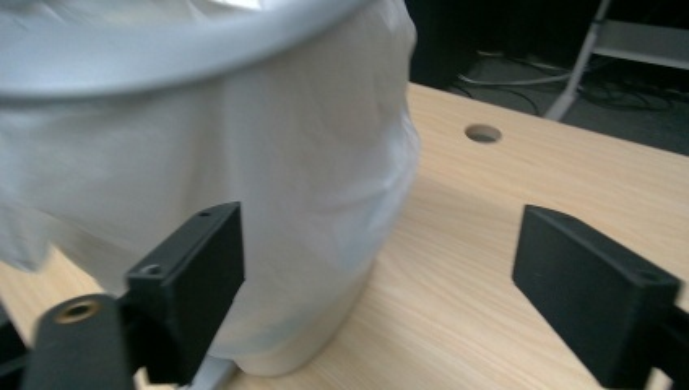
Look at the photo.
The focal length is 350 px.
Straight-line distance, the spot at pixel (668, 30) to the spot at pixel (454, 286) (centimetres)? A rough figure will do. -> 234 cm.
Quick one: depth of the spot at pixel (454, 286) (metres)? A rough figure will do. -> 0.32 m.
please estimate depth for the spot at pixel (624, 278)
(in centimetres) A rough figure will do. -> 6 cm.
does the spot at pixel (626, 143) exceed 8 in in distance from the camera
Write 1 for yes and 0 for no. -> 1
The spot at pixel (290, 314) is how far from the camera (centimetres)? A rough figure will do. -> 21 cm.
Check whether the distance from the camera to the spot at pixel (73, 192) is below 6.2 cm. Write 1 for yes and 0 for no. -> 0
